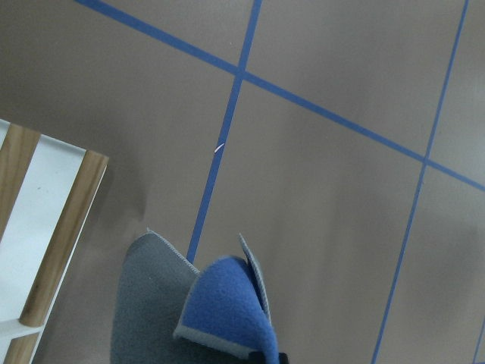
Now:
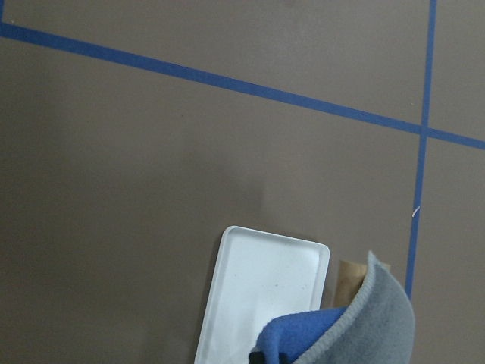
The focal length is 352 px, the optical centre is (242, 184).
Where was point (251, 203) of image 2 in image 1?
[20, 97]
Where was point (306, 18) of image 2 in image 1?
out of view
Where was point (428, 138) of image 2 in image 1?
[243, 80]
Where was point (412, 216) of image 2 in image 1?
[214, 152]
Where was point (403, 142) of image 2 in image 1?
[215, 78]
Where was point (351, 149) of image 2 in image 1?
[153, 70]
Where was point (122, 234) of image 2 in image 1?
out of view
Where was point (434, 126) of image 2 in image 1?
[252, 71]
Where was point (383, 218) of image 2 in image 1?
[182, 148]
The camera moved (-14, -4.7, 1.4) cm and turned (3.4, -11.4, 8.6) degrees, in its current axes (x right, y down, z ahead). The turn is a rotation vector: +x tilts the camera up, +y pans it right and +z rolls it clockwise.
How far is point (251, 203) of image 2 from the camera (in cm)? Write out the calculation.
Match in image 1: (20, 97)
Lens distortion: small
Corrected for the turn = (20, 97) rotated by (-3.4, 11.4, -8.6) degrees = (102, 152)
Disparity in x = 102 - 251 = -149 px
Pixels from centre = 102 - 242 = -140 px
Depth = (focal length * move right - pixels from centre * move ahead) / disparity = (352 * (-14) - (-140) * 1.4) / (-149) = (-4928 - (-196)) / (-149) = -4732 / (-149) = 31.8 cm
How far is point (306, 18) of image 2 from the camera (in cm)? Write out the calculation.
Match in image 1: out of view, so can't triangulate
Estimated depth: about 33.3 cm
